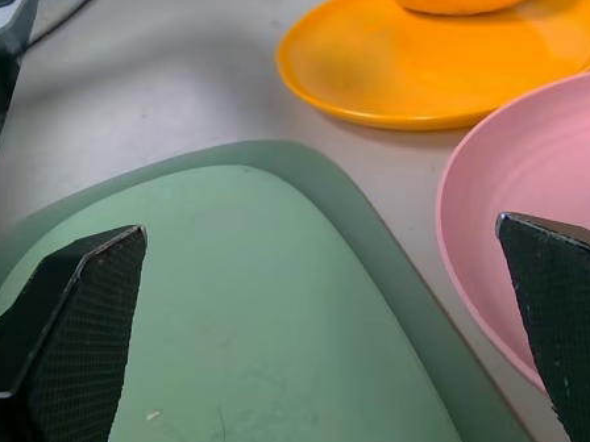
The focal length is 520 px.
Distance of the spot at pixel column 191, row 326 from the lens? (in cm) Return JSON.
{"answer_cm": 21}
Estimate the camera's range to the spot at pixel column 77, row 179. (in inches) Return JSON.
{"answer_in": 12}
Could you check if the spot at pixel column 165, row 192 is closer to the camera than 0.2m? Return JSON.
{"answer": false}
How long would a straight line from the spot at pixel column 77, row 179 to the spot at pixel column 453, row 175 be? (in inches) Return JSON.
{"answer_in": 9}
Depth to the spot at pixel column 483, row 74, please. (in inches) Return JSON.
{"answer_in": 12}
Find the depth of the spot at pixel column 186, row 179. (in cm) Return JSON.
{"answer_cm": 27}
